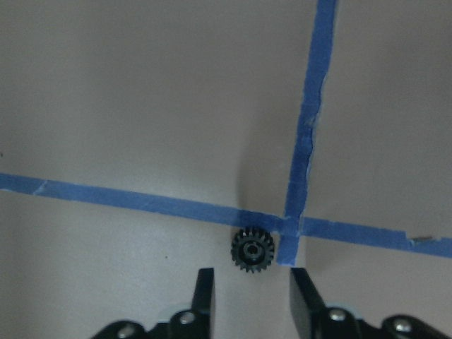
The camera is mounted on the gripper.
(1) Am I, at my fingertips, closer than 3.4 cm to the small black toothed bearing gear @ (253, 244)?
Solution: Yes.
